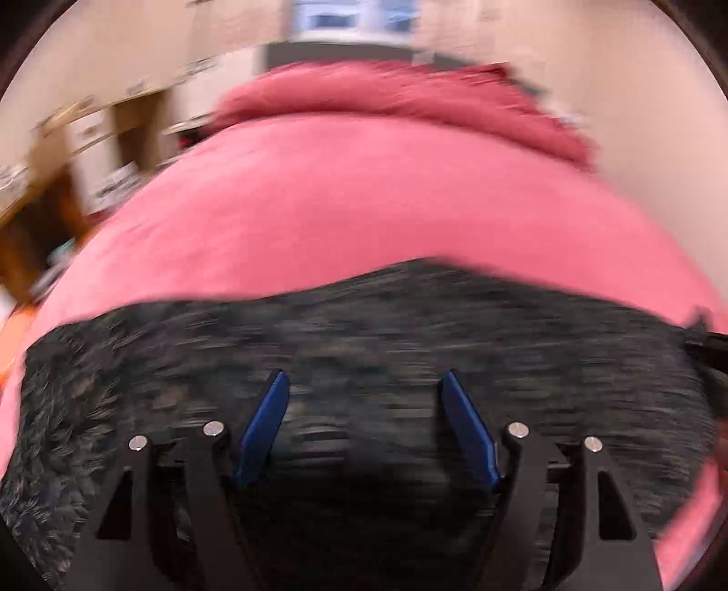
How far away from the viewer does the surface at (570, 374) sit? [meters] 0.141 metres.
What's the distance to the surface at (376, 177) from the camera position? [meters] 0.326 metres.
Of the two, the surface at (500, 427) and the pink bed cover at (364, 195), which is closest to the camera? The surface at (500, 427).
